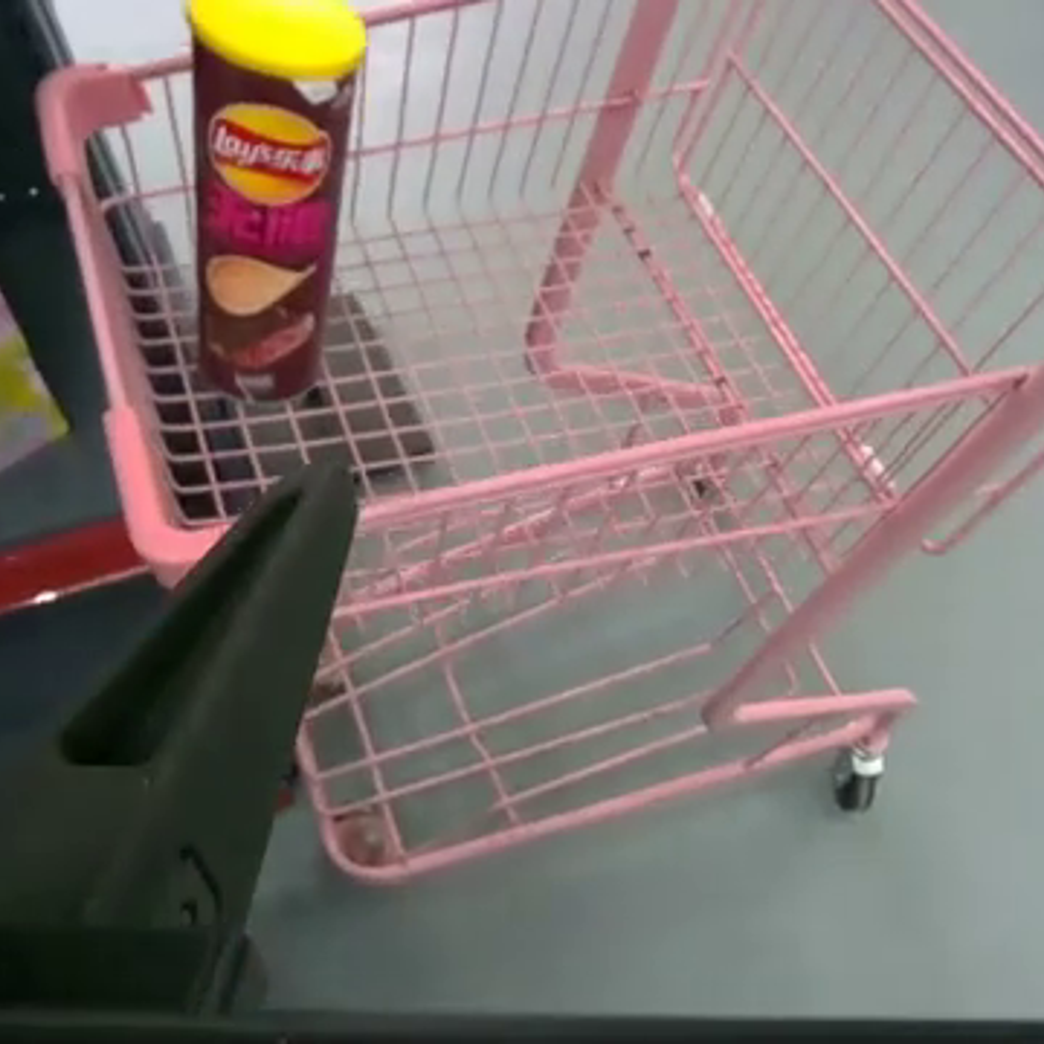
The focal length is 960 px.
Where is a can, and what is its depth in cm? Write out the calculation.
Position in the image: (279, 47)
Edge pixels: (195, 200), (340, 200)
Size in the image = 340 - 195 = 145 px
Real size ≈ 6.2 cm
Depth = focal length * real size / size in the image = 960 * 6.2 / 145 = 41.0 cm
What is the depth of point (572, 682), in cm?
107.1
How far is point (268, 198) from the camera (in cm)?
42.5
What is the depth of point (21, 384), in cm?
56.8
